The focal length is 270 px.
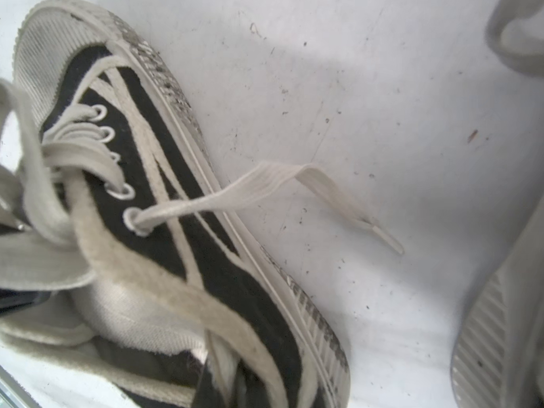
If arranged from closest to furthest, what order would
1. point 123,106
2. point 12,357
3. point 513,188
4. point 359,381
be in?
point 123,106
point 513,188
point 359,381
point 12,357

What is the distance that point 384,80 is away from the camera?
0.125 meters

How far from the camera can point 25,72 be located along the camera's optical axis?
11.6cm

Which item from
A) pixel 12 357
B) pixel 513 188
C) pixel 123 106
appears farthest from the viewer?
pixel 12 357

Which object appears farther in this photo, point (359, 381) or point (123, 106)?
point (359, 381)

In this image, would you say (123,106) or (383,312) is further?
(383,312)

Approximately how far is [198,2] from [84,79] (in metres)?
0.069

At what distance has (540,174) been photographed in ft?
0.394

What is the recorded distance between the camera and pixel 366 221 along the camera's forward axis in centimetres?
13.4

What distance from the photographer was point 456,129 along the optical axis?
0.402ft

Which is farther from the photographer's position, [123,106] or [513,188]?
[513,188]

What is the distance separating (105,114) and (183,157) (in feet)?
0.112

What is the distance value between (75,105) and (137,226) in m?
0.068

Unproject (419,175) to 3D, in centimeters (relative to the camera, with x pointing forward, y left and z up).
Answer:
(12.8, -6.2, 1.2)

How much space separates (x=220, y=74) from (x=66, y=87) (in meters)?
0.074

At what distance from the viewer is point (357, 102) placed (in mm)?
128

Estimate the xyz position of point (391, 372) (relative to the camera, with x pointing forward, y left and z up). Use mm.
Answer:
(143, -58, -78)

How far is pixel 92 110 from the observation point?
0.098 meters

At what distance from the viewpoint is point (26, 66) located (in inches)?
4.52

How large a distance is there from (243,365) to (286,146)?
0.094 metres

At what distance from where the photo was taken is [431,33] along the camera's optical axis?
0.119 m

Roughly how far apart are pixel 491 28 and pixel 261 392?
0.476 feet

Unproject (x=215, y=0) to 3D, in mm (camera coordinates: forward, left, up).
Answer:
(133, 29, 96)
